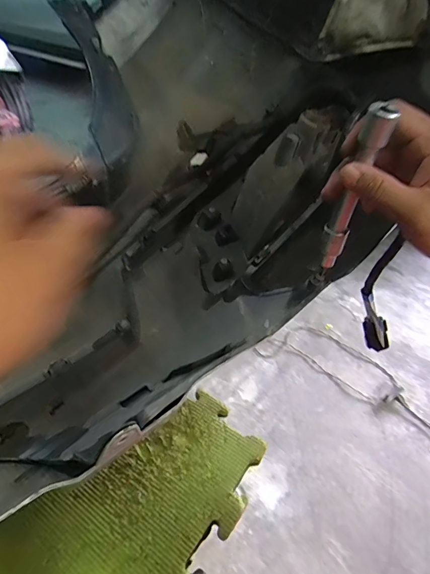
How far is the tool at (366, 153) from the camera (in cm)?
32.5
